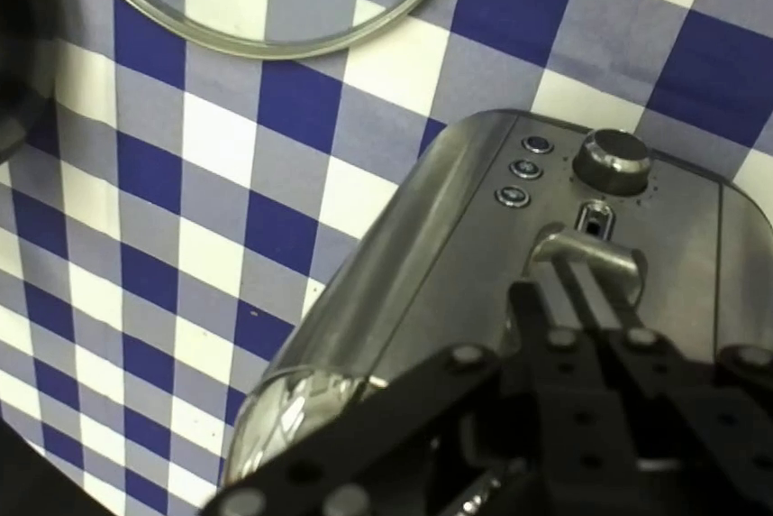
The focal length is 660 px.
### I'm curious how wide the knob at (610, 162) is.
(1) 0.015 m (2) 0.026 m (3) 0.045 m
2

